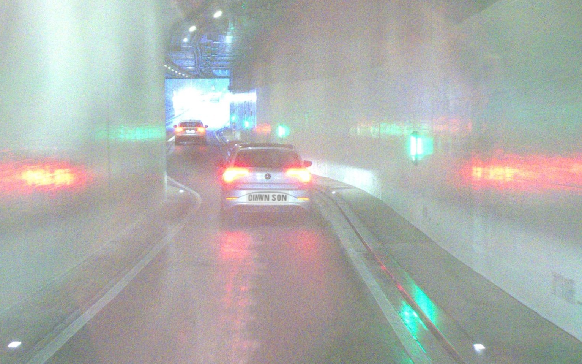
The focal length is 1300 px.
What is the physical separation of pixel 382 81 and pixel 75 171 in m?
16.6

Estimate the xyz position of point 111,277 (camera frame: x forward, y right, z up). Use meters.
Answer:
(15.31, -2.12, -1.12)

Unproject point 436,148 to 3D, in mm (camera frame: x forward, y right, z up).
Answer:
(20222, 2259, 511)

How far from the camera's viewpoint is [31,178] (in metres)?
12.7

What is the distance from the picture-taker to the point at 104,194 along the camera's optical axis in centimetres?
1767

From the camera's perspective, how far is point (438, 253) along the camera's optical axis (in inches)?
712

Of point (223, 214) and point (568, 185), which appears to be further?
point (223, 214)

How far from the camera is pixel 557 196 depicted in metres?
11.4

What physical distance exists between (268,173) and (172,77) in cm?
594

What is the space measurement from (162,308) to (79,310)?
0.80m

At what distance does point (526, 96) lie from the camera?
12.5 m

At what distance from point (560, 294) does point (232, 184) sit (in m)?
12.3

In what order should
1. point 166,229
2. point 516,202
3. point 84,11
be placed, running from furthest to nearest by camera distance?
point 166,229, point 84,11, point 516,202

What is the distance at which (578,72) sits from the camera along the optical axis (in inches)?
405

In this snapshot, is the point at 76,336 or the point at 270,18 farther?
the point at 270,18

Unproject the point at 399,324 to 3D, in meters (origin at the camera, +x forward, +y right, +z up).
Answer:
(11.68, 0.98, -1.27)

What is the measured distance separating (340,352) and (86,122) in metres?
6.93

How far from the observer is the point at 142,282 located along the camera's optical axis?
1520cm

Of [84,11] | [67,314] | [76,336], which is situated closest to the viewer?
[76,336]

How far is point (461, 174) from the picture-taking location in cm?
1780

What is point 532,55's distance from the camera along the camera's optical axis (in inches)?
489

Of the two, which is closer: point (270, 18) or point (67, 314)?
point (67, 314)

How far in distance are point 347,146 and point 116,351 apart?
2775 centimetres
